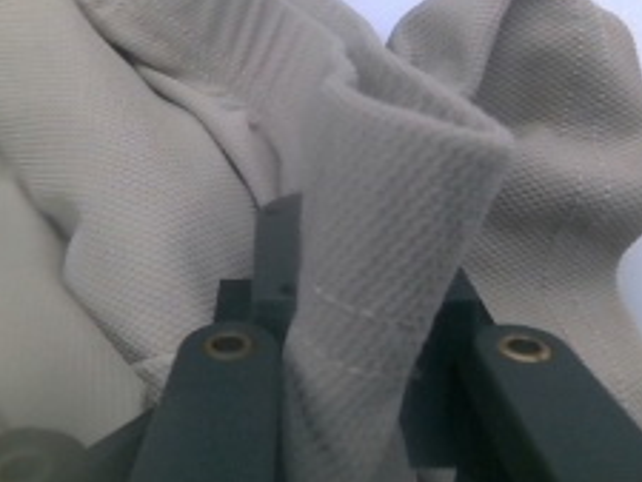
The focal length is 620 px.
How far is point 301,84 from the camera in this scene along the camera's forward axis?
0.125 m

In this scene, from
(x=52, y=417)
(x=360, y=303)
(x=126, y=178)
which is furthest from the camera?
(x=126, y=178)

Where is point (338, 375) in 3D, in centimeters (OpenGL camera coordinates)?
(0.2, -1.6, -7.5)

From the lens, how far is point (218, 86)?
0.145 m

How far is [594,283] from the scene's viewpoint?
0.371ft

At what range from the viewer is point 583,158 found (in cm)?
11.1

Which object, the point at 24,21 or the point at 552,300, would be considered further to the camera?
the point at 24,21

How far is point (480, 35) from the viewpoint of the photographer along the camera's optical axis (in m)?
0.119

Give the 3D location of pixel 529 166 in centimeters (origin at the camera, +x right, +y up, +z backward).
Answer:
(3.6, 1.3, -11.0)

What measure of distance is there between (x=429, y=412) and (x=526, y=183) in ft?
0.150

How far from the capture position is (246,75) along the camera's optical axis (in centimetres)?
13.9

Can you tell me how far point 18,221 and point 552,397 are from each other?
11.8 cm

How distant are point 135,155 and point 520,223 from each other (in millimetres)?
79

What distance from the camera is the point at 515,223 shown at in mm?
110

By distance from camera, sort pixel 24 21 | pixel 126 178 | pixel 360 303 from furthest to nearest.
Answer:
pixel 24 21 > pixel 126 178 > pixel 360 303

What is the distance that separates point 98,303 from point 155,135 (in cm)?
4.2

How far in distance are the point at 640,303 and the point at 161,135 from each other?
0.364 ft

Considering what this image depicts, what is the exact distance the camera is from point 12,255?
0.129m

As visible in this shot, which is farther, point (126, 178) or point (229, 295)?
point (126, 178)

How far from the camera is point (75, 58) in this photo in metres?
0.144

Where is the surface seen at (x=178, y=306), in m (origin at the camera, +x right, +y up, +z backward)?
(-0.026, -0.012, -0.111)

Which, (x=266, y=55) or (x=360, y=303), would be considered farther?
(x=266, y=55)

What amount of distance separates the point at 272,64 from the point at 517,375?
0.089 meters
